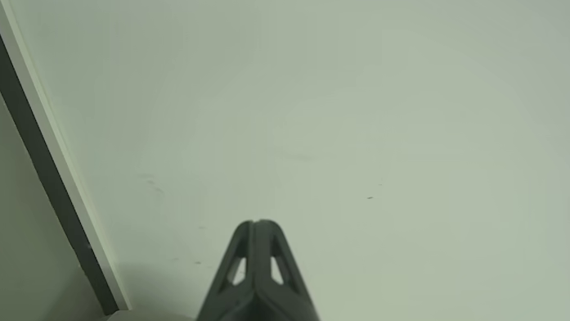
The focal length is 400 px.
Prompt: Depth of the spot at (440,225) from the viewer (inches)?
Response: 27.0 inches

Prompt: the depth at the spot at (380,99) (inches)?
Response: 24.9 inches

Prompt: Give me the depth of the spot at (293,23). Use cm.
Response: 57.8 centimeters

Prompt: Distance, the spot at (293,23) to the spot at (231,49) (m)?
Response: 0.093 meters

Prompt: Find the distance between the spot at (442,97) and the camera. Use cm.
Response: 63.4 centimeters

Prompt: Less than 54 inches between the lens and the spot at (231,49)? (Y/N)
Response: Y

